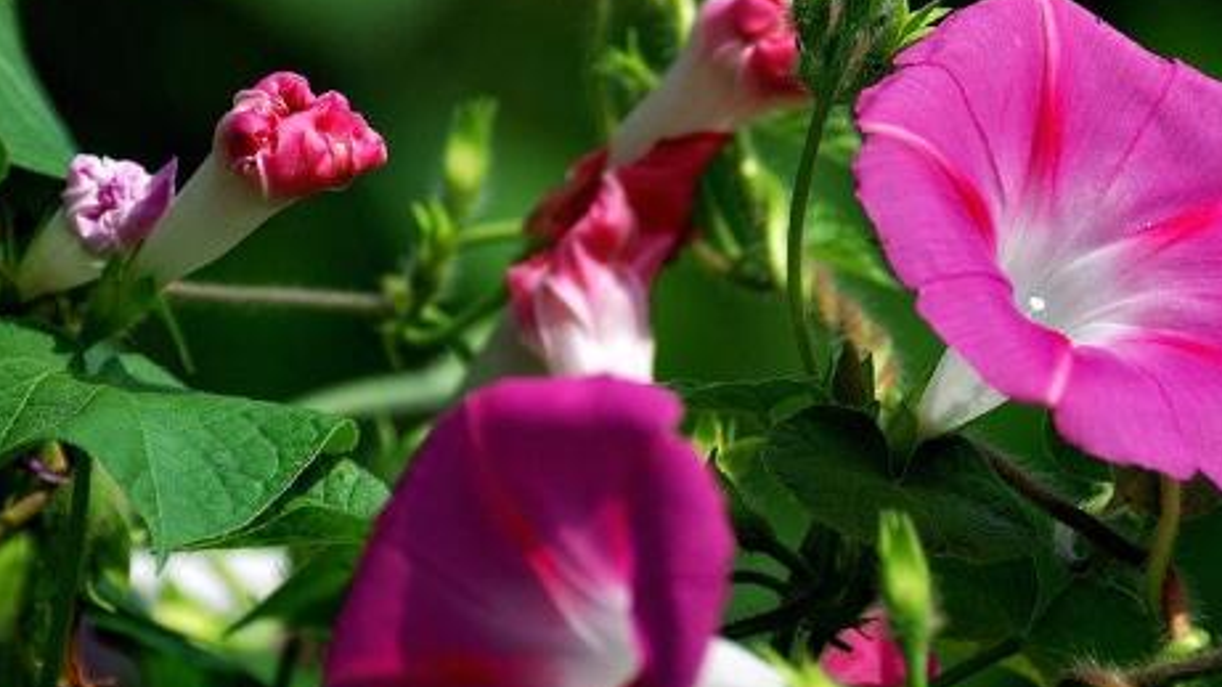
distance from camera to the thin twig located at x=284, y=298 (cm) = 59.2
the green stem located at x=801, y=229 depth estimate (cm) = 49.9
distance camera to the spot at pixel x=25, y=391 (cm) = 50.3
